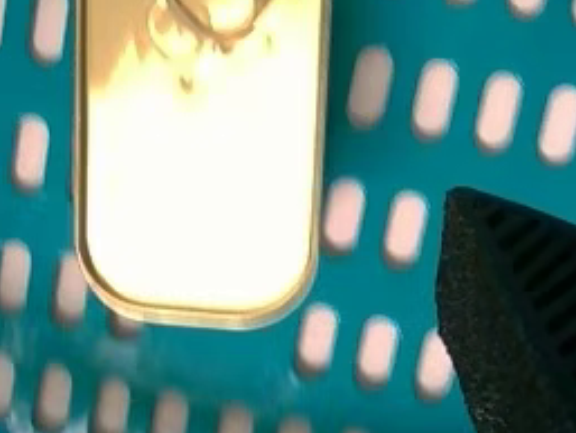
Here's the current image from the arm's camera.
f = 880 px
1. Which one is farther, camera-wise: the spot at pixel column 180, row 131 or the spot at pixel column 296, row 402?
the spot at pixel column 296, row 402
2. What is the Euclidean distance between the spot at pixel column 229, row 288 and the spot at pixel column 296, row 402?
6.5 cm
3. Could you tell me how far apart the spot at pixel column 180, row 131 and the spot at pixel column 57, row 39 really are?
6.2 cm
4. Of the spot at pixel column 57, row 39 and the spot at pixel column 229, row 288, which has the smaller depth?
the spot at pixel column 229, row 288
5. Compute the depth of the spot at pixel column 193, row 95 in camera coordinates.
20.4 cm
